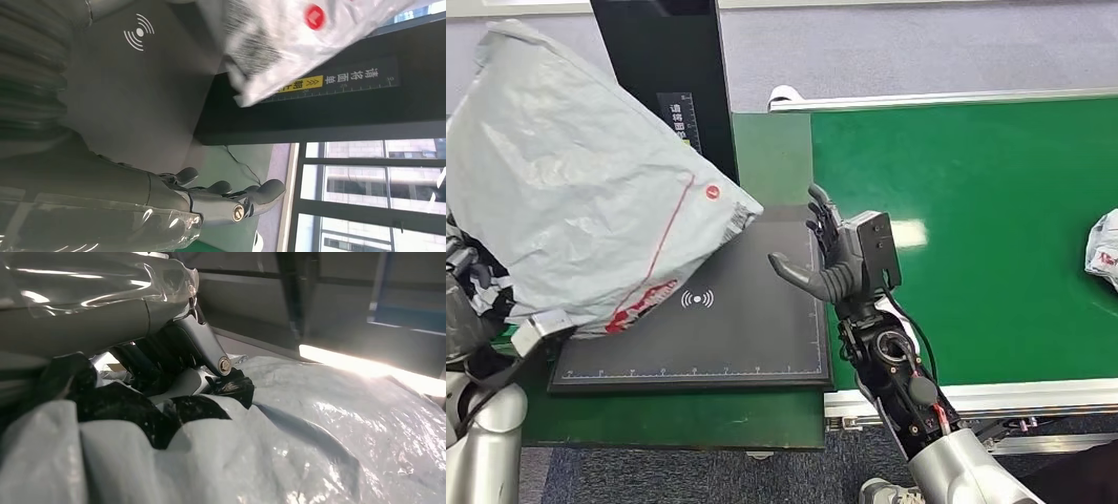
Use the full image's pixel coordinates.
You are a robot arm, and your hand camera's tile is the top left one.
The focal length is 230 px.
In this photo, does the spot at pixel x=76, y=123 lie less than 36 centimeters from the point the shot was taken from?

Yes.

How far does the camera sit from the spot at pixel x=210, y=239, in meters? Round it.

The spot at pixel x=210, y=239 sits about 0.42 meters away.

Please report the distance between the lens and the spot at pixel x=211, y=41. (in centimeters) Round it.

Depth: 42 centimeters.

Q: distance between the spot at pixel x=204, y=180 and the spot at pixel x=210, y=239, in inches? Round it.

That's roughly 5 inches.

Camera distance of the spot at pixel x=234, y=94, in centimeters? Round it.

36 centimeters from the camera.

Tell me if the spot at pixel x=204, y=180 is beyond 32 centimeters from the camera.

Yes.

